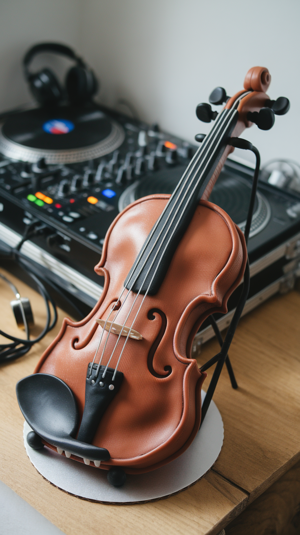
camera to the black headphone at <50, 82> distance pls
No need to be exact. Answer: 1.5 m
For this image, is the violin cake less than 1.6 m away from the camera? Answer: Yes
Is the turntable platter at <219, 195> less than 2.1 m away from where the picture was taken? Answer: Yes
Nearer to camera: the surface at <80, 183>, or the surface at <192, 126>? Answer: The surface at <80, 183>
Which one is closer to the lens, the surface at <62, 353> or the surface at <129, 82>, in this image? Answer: The surface at <62, 353>
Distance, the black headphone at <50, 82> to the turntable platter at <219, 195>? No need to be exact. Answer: 0.5 m
